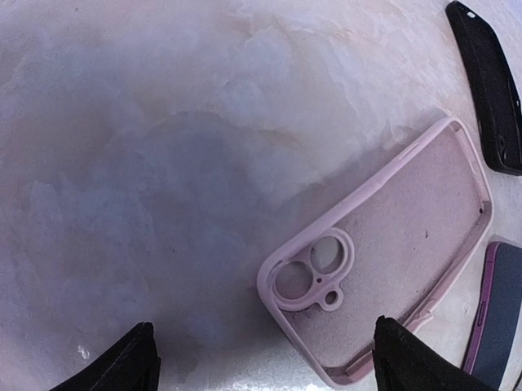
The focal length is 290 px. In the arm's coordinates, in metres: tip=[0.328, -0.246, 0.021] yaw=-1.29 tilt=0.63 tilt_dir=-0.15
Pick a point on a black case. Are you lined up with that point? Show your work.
Black case: at (493, 90)
Spot straight below the gripper: (254, 325)
Error right in the picture ≈ 0.199 m
Error up in the picture ≈ 0.140 m
Picture right, in the arm's axes = (cos(yaw), sin(yaw)) = (cos(-1.29), sin(-1.29)) = (0.277, -0.961)
Picture up, in the arm's axes = (-sin(yaw), cos(yaw)) = (0.961, 0.277)
Move = error right × picture right + error up × picture up = 0.199 × (0.277, -0.961) + 0.140 × (0.961, 0.277) = (0.190, -0.152) m
New position = tip + move = (0.328, -0.246) + (0.190, -0.152) = (0.518, -0.398) m
Distance to move = √(0.190² + (-0.152)²) = 0.243 m
Lined up (within 0.02 m)? 0.243 ≥ 0.02, so no
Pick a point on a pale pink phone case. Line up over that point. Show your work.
Pale pink phone case: at (404, 234)
Spot straight below the gripper: (254, 325)
Error right in the picture ≈ 0.078 m
Error up in the picture ≈ 0.034 m
Picture right, in the arm's axes = (cos(yaw), sin(yaw)) = (cos(-1.29), sin(-1.29)) = (0.277, -0.961)
Picture up, in the arm's axes = (-sin(yaw), cos(yaw)) = (0.961, 0.277)
Move = error right × picture right + error up × picture up = 0.078 × (0.277, -0.961) + 0.034 × (0.961, 0.277) = (0.054, -0.066) m
New position = tip + move = (0.328, -0.246) + (0.054, -0.066) = (0.382, -0.312) m
Distance to move = √(0.054² + (-0.066)²) = 0.085 m
Lined up already (within 0.02 m)? 0.085 ≥ 0.02, so no
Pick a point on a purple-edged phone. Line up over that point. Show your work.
Purple-edged phone: at (493, 331)
Spot straight below the gripper: (254, 325)
Error right in the picture ≈ 0.170 m
Error up in the picture ≈ -0.044 m
Picture right, in the arm's axes = (cos(yaw), sin(yaw)) = (cos(-1.29), sin(-1.29)) = (0.277, -0.961)
Picture up, in the arm's axes = (-sin(yaw), cos(yaw)) = (0.961, 0.277)
Move = error right × picture right + error up × picture up = 0.170 × (0.277, -0.961) + (-0.044) × (0.961, 0.277) = (0.005, -0.176) m
New position = tip + move = (0.328, -0.246) + (0.005, -0.176) = (0.333, -0.422) m
Distance to move = √(0.005² + (-0.176)²) = 0.176 m
Lined up already (within 0.02 m)? 0.176 ≥ 0.02, so no
